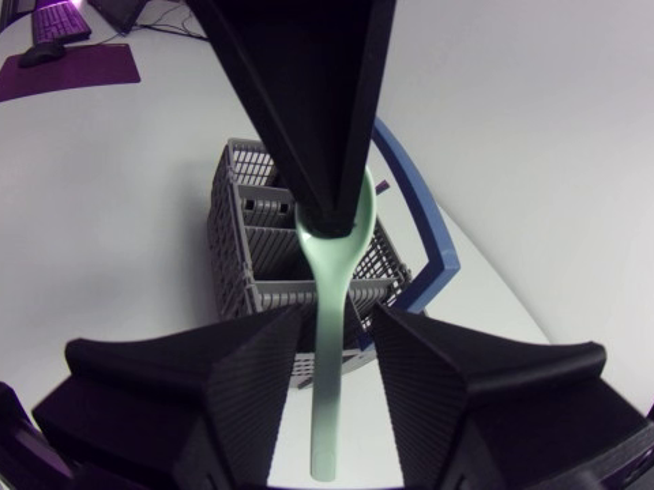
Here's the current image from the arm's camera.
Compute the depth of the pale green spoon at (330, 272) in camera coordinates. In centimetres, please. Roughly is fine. About 10 centimetres.
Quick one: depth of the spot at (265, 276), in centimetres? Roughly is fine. About 31 centimetres.
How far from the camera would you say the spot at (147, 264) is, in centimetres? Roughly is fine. About 29 centimetres.
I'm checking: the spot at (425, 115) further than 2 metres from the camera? No.
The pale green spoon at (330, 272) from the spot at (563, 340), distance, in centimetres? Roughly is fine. About 77 centimetres.
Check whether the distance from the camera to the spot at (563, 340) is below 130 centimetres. Yes.
